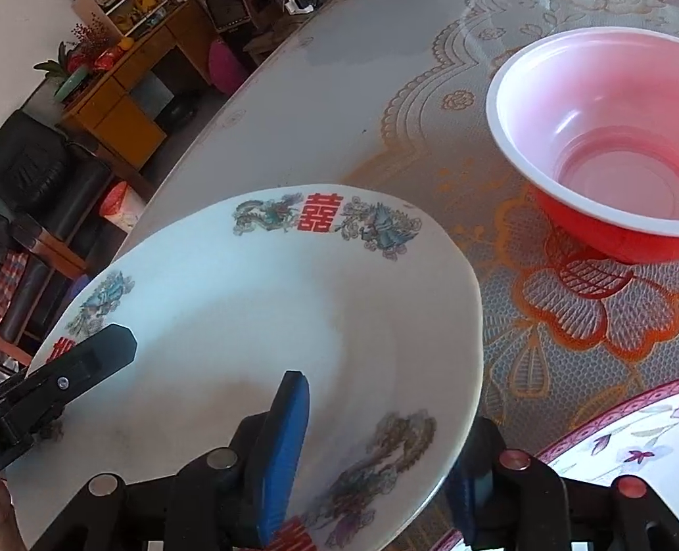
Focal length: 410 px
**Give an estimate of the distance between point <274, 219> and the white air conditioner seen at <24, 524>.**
I can't answer that: there isn't a white air conditioner in the photo.

**Which is more close to camera, the red bowl seen at <639, 145> or point <31, 215>?**
The red bowl seen at <639, 145>

**Judging from the image, how far is point <157, 369> from point <96, 164>?**
Approximately 2381 millimetres

**depth of point <476, 316>**
Approximately 105 millimetres

